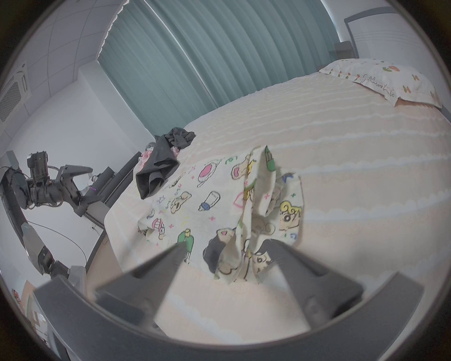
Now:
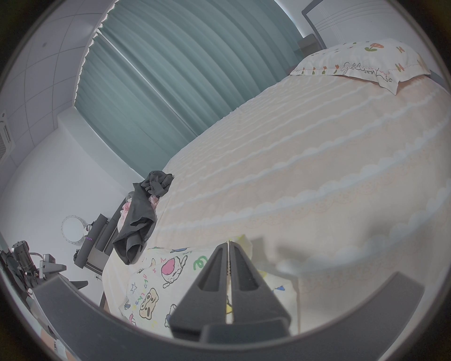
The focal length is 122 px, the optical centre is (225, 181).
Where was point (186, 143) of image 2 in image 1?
[206, 113]
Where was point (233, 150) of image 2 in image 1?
[259, 117]
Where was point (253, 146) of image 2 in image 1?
[276, 116]
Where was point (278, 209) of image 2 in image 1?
[290, 146]
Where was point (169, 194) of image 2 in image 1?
[193, 146]
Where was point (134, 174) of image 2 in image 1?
[148, 134]
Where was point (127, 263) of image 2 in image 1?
[144, 196]
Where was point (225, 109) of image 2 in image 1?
[251, 88]
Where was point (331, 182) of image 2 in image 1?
[325, 136]
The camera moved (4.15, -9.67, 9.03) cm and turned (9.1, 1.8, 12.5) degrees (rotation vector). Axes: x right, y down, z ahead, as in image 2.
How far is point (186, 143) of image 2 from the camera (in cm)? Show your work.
Match in image 1: (206, 113)
Lens distortion: too large to triangulate
Estimated depth ≈ 165.2 cm
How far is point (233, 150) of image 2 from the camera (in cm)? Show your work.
Match in image 1: (259, 117)
Lens distortion: too large to triangulate
Estimated depth ≈ 36.5 cm
